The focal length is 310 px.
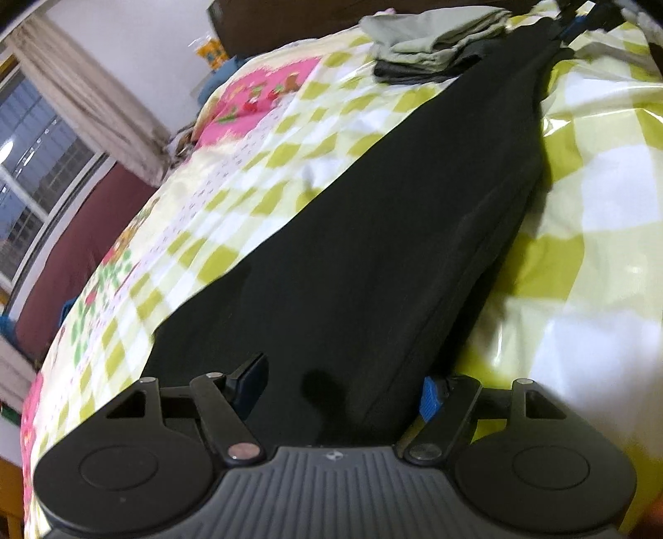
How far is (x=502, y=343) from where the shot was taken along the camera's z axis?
0.137 metres

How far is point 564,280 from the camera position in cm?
12.9

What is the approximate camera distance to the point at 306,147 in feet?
1.470

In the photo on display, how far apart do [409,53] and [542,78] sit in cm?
26.5

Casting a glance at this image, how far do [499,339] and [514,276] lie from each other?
0.127 feet

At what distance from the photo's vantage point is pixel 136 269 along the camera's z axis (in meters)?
0.566

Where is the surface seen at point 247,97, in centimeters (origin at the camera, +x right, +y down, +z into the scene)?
(-24.7, -55.3, 75.1)

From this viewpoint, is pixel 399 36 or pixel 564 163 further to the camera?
pixel 399 36

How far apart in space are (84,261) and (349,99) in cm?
202.2

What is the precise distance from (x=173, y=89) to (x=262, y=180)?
83.55 inches

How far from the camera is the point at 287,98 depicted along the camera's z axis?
657 millimetres

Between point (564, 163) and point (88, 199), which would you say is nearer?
point (564, 163)

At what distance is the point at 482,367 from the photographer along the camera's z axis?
0.137 metres

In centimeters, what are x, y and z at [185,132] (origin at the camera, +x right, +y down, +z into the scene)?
(-101.3, -106.5, 176.1)

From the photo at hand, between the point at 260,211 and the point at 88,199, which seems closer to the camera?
the point at 260,211

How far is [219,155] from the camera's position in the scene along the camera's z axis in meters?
0.718

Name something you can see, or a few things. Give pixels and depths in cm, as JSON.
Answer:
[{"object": "checked bed cover", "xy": [580, 207], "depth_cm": 13.6}]

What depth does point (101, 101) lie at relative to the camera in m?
1.338
